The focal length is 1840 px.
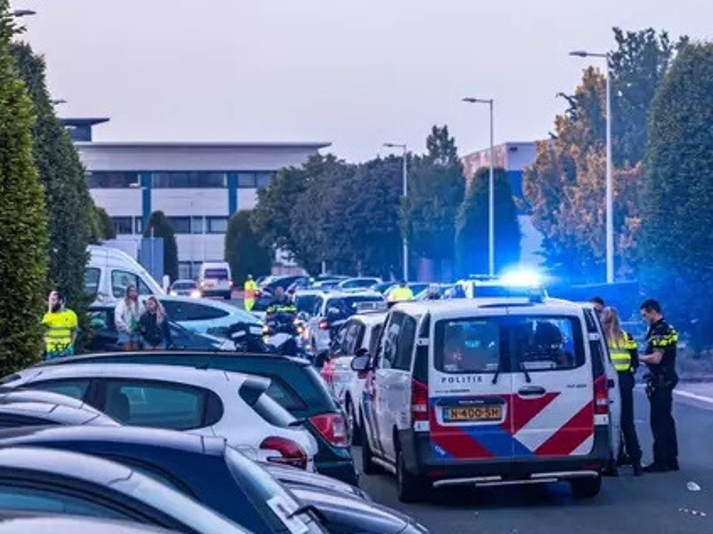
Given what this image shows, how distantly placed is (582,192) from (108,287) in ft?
85.3

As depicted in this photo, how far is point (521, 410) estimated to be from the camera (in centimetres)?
1727

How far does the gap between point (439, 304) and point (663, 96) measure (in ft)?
81.3

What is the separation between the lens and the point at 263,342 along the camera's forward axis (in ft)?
95.5

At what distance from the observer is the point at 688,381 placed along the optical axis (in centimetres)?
3654

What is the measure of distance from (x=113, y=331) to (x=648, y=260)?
527 inches

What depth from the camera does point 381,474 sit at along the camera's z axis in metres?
20.8

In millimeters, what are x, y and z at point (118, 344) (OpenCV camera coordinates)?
(-3951, 1293, 30749)

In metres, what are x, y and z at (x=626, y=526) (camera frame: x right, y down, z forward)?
(2.33, 2.25, 15.76)

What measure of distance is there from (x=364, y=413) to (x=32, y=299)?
4.03m

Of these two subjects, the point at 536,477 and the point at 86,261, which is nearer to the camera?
the point at 536,477

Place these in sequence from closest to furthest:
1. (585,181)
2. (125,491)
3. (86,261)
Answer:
(125,491)
(86,261)
(585,181)

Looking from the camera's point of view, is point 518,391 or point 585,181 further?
point 585,181

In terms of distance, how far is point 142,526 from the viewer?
4849 mm

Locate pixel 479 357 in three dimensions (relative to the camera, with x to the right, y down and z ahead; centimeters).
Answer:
(117, 87, 1746)

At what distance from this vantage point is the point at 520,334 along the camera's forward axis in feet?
57.3

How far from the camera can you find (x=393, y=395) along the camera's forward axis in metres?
18.1

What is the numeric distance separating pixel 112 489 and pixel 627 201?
183 ft

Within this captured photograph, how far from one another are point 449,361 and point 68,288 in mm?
16330

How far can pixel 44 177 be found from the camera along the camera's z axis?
33086 mm

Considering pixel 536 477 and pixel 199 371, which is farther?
pixel 536 477

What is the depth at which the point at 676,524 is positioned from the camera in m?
15.7

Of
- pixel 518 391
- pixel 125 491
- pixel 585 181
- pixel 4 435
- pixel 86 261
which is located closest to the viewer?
pixel 125 491
